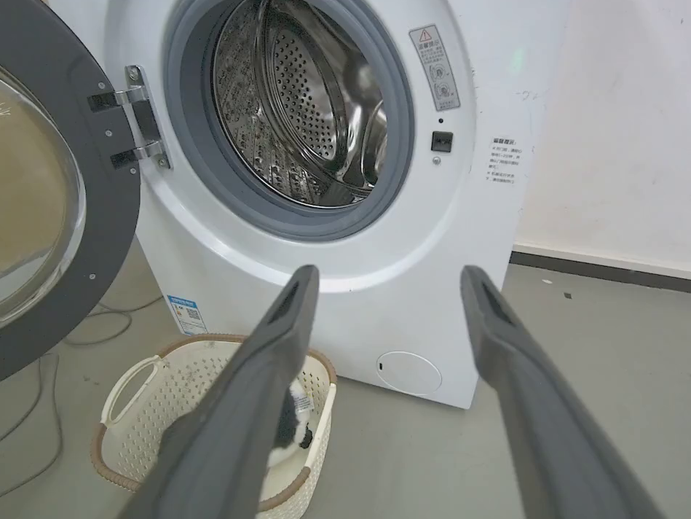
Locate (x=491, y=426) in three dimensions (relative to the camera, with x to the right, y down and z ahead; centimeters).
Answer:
(25.7, 29.4, 60.4)

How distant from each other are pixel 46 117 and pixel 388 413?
644 mm

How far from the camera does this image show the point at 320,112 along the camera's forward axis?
2.603 ft

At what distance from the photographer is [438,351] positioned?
0.544 meters

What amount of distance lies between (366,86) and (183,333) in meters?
0.646

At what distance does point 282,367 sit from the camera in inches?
3.32

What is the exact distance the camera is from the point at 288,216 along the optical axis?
552mm

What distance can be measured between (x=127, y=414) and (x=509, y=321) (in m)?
0.603

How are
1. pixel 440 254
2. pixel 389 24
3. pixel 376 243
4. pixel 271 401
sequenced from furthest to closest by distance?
pixel 376 243 > pixel 440 254 > pixel 389 24 > pixel 271 401

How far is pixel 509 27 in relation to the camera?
0.292m

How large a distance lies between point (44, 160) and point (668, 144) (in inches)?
41.78

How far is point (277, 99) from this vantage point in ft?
2.477

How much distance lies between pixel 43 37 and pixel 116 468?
51.2 cm

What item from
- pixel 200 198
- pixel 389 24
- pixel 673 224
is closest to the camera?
pixel 389 24

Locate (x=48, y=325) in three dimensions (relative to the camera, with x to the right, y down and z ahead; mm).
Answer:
(-373, 83, 475)

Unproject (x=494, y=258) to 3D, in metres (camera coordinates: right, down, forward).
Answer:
(0.180, -0.001, 0.418)

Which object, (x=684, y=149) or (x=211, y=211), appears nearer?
(x=211, y=211)

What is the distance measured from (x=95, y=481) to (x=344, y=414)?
1.333 ft

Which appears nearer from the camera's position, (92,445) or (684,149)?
(92,445)

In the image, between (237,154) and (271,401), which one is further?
(237,154)

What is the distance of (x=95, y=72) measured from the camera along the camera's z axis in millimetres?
442

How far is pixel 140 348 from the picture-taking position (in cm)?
82.2

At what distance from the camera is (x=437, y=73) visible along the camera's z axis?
1.148ft
